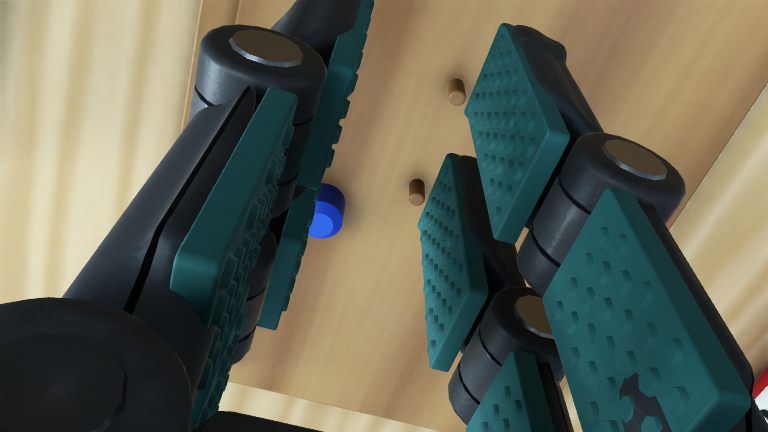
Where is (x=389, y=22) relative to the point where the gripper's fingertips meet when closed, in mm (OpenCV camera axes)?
(-1, -49, 84)

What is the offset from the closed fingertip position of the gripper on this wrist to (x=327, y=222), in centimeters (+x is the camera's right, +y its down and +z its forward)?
(-2.3, 1.4, 10.9)

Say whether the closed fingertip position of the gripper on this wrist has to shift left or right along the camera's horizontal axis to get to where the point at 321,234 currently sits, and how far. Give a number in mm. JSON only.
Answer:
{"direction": "left", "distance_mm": 25}

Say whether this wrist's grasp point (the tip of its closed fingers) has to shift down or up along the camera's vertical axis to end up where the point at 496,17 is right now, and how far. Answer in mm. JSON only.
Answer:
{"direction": "up", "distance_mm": 50}

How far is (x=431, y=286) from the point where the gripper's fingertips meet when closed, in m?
0.026

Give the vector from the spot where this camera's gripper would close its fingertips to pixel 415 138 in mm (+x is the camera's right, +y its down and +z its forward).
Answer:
(8, -15, 106)

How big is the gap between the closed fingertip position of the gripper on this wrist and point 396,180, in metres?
0.116

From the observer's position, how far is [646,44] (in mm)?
213

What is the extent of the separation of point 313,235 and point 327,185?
1.9 cm

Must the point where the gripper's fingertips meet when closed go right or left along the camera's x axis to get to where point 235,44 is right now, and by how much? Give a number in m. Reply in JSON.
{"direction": "left", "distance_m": 0.021}

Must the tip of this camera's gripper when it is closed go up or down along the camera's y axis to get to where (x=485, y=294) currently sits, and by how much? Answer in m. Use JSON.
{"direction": "down", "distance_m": 0.024}

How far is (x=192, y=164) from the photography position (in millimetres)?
66

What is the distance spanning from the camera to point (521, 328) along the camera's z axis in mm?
104

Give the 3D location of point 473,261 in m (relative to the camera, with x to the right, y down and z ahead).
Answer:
(0.015, 0.008, 0.117)

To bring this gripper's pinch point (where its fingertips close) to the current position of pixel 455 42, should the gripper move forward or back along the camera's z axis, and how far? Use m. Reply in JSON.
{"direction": "forward", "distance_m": 0.087}

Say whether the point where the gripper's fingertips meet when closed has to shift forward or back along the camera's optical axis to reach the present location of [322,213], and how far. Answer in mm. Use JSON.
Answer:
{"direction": "forward", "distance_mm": 107}

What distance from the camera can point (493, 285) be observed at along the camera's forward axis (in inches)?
4.65

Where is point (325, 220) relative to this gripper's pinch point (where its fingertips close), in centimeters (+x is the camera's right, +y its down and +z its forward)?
(-2.3, 1.3, 10.8)
